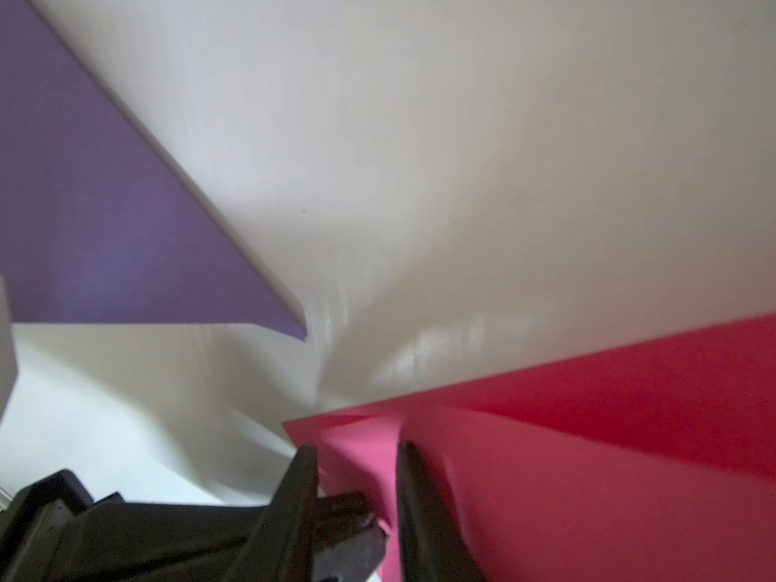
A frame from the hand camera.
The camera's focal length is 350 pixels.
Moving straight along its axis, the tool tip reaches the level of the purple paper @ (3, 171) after 42 mm.
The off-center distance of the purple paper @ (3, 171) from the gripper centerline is 105 mm to the left.
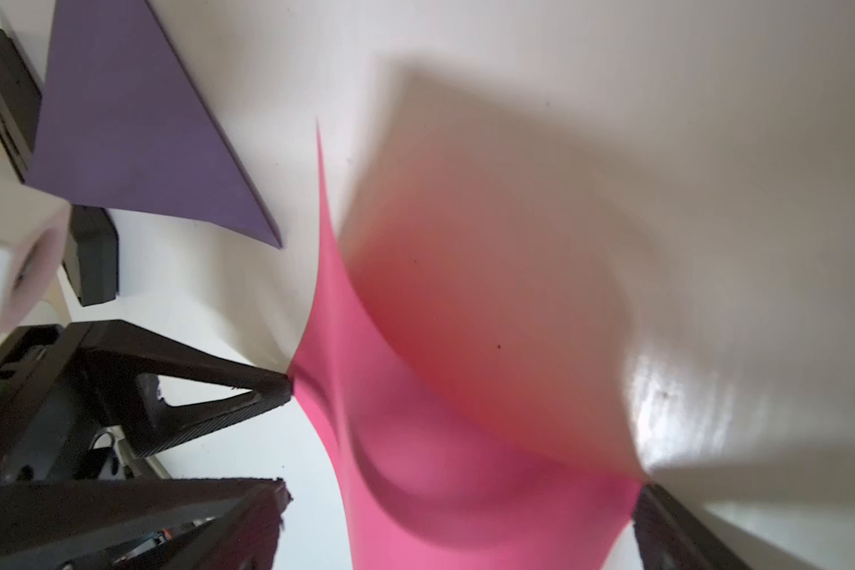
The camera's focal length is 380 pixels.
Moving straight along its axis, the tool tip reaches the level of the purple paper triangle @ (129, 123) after 135 mm.
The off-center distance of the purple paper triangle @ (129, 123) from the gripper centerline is 158 mm to the left.
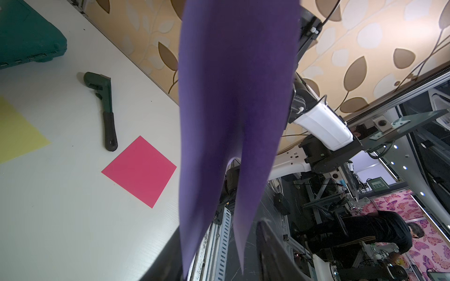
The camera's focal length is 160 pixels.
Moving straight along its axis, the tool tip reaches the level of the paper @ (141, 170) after 287 mm.
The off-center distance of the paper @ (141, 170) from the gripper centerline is 227 mm to the left.
